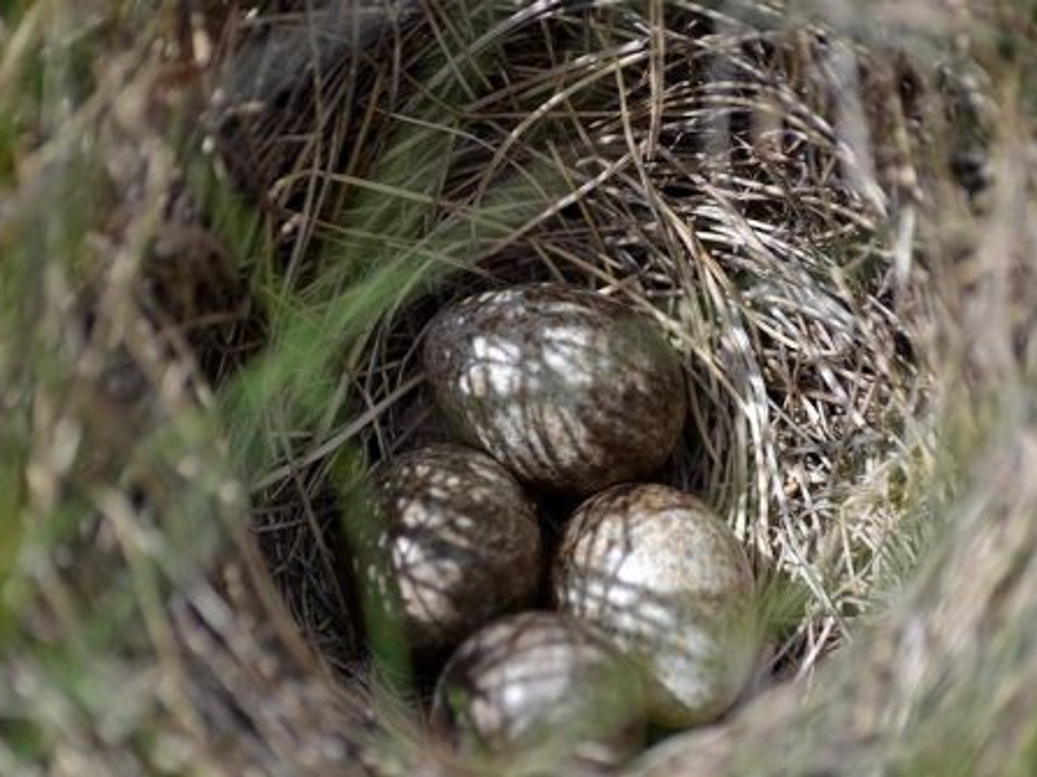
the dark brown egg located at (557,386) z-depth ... 209 millimeters
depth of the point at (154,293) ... 187 millimeters
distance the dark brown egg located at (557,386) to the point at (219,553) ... 35 millimeters
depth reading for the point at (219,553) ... 185 millimeters
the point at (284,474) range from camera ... 208 millimeters
